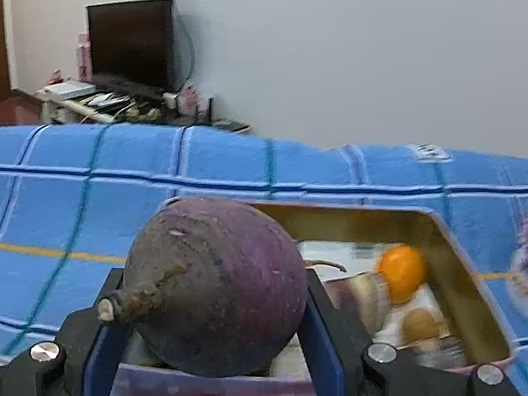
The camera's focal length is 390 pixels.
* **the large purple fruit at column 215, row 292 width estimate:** 0.049 metres.
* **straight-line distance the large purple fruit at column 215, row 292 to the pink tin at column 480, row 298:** 0.180 metres.
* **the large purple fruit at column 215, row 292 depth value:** 0.084 metres.
